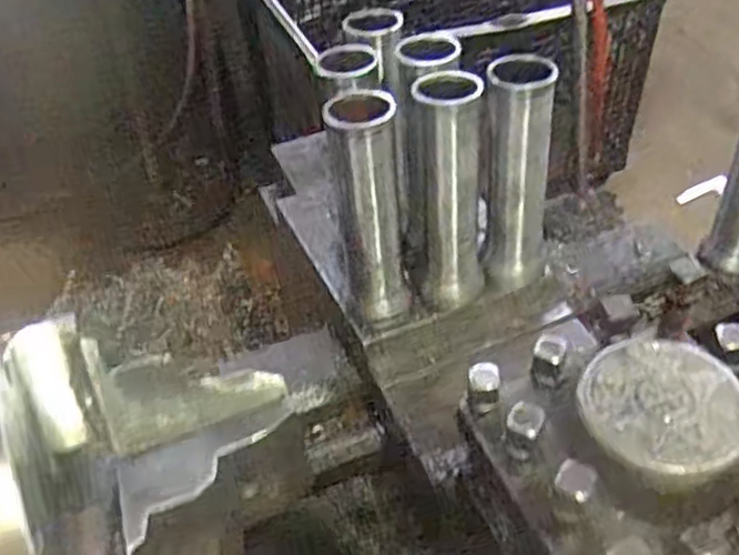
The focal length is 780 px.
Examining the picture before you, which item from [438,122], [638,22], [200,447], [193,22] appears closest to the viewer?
[200,447]

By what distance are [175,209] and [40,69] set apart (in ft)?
1.764

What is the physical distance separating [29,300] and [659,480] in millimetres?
2370

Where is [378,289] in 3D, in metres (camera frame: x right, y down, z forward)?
(0.008, 0.009, 0.637)

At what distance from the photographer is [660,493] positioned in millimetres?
358

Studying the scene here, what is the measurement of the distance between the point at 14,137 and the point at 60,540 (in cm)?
212.0

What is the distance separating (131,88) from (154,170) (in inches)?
9.43

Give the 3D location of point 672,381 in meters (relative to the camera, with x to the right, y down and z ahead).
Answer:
(0.152, 0.052, 0.393)

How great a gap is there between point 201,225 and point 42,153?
0.516 meters

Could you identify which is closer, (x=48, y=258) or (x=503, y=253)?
(x=503, y=253)

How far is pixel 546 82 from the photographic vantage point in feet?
1.865

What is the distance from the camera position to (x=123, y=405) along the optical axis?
0.453 metres

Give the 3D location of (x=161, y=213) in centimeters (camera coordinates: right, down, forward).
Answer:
(-61.3, -18.8, 230.4)

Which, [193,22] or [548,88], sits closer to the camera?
[548,88]

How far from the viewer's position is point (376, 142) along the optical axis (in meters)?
0.558

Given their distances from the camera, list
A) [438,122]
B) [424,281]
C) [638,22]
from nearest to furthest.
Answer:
[438,122], [424,281], [638,22]

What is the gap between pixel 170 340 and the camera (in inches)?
53.08

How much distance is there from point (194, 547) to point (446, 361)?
29.0 centimetres

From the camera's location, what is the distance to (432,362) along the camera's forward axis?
2.143 ft

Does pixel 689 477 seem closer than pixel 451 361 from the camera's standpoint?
Yes

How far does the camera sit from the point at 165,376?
0.462m

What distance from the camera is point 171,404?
46.1cm

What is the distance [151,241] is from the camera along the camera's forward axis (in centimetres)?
232.8
